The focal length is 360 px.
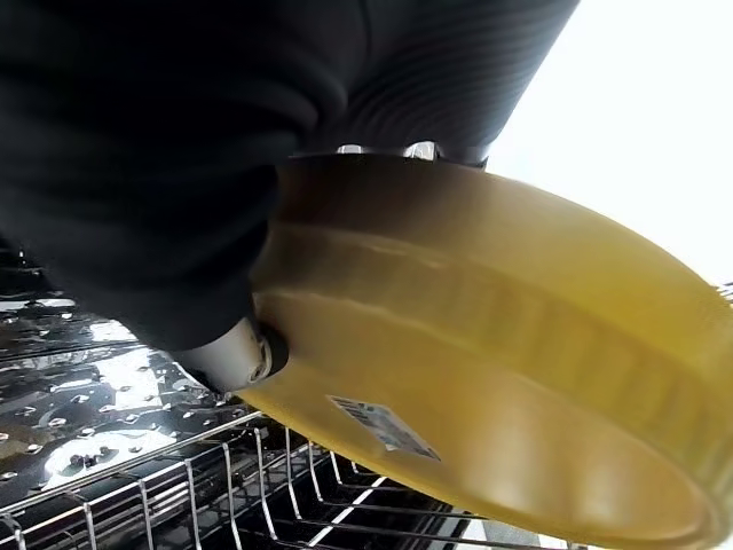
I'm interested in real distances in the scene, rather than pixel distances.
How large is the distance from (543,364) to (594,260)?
0.02 m

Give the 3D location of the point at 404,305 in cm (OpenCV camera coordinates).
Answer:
(1.2, 0.2, 7.3)

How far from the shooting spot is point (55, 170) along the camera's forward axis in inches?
1.81

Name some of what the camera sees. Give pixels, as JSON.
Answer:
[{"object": "plate", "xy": [493, 379]}]

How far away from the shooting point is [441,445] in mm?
143

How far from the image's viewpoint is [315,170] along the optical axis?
0.09 metres

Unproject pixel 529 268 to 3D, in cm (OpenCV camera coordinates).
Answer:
(3.7, -0.5, 7.4)

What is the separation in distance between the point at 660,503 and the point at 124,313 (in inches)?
5.99

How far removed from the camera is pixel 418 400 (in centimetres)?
10.9

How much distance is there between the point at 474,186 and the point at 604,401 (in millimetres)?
53

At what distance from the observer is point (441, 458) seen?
6.36 inches

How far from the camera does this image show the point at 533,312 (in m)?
0.07

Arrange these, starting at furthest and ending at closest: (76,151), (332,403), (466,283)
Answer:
(332,403)
(466,283)
(76,151)

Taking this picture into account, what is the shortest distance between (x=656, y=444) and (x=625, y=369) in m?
0.02

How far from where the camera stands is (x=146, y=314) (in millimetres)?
69

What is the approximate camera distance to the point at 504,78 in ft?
0.24

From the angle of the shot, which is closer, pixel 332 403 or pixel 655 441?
pixel 655 441

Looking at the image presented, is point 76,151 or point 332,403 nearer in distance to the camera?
point 76,151
